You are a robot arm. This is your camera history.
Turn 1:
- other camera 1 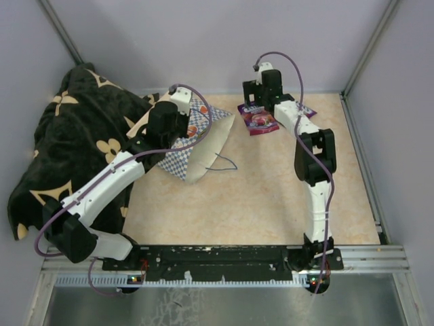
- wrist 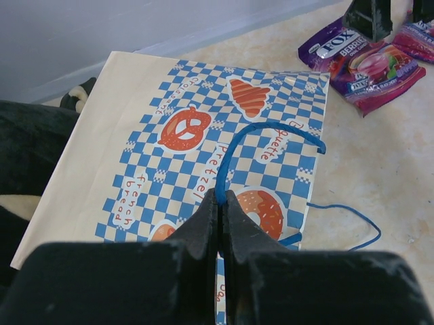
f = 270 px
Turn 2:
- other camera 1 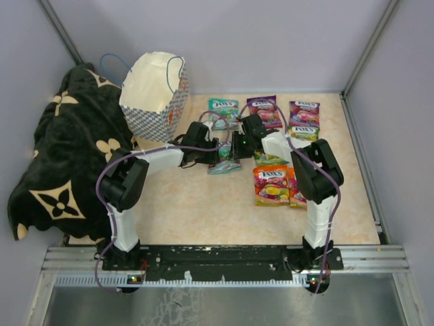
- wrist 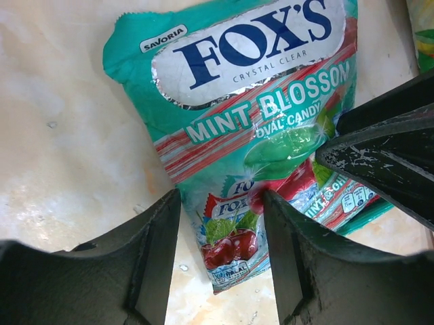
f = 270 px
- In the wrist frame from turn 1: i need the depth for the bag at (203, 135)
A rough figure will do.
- 0.24 metres
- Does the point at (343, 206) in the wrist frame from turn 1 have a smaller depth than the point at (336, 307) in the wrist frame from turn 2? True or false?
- False
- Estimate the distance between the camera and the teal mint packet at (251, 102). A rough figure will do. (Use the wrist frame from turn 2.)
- 0.12 metres
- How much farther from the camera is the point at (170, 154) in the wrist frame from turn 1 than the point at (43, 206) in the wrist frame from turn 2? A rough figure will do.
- 0.10 metres
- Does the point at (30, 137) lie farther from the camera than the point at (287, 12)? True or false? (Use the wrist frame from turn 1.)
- False
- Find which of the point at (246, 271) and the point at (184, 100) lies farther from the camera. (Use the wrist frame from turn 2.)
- The point at (246, 271)
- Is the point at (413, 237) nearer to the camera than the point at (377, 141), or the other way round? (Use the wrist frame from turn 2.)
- The point at (377, 141)
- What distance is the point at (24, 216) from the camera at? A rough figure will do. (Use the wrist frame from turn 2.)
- 0.13 metres
